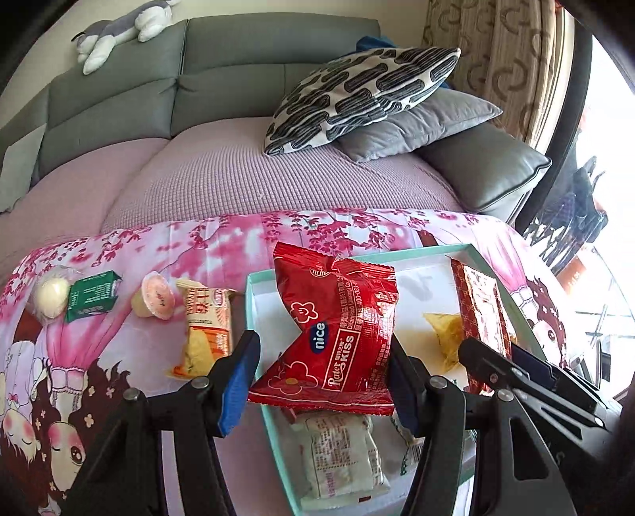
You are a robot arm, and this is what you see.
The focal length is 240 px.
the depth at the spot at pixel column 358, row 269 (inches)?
4.7 inches, roughly.
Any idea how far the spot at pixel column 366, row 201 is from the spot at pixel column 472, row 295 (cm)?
Roughly 26.9 centimetres in a straight line.
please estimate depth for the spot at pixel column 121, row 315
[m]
Around 0.199 metres.
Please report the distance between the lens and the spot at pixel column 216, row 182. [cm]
That's 36.5 centimetres.
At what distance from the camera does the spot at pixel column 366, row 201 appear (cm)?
Its depth is about 38.0 centimetres.
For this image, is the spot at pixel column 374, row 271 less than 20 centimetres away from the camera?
Yes.
